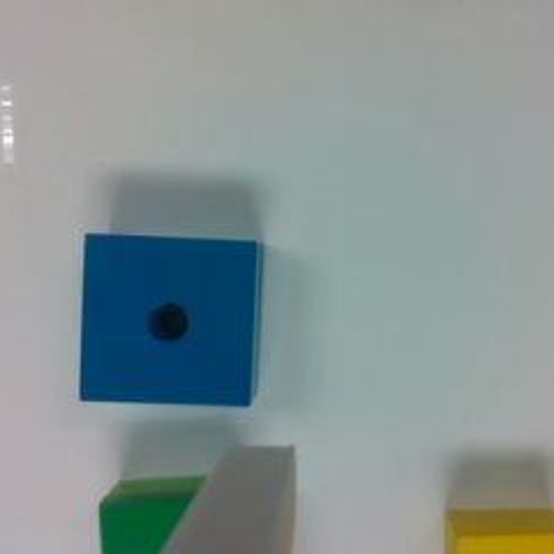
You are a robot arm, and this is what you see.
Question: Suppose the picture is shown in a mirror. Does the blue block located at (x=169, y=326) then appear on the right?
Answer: Yes

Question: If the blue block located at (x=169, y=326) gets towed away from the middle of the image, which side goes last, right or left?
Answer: Right

